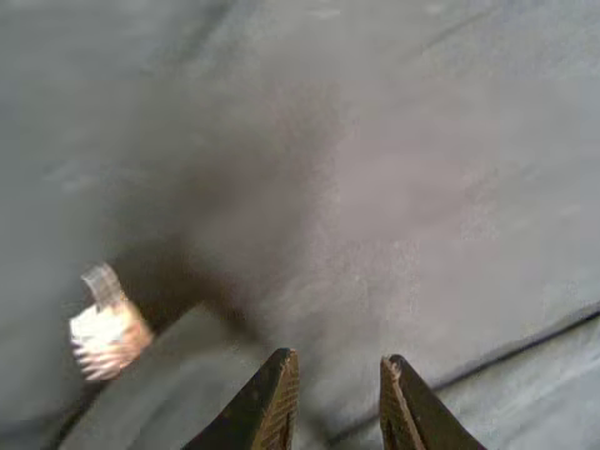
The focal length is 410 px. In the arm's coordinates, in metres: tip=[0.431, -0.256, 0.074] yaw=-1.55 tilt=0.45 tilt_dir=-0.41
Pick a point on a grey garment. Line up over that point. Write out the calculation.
Grey garment: pixel (416, 168)
Spot straight below the gripper: (302, 297)
Error right in the picture ≈ 0.049 m
Error up in the picture ≈ 0.056 m
Picture right, in the arm's axes = (cos(yaw), sin(yaw)) = (cos(-1.55), sin(-1.55)) = (0.021, -1.000)
Picture up, in the arm's axes = (-sin(yaw), cos(yaw)) = (1.000, 0.021)
Move = error right × picture right + error up × picture up = 0.049 × (0.021, -1.000) + 0.056 × (1.000, 0.021) = (0.057, -0.048) m
Target = tip + move = (0.431, -0.256) + (0.057, -0.048) = (0.488, -0.304) m
Length of the move = √(0.057² + (-0.048)²) = 0.075 m
Already lined up (within 0.02 m)? 0.075 ≥ 0.02, so no
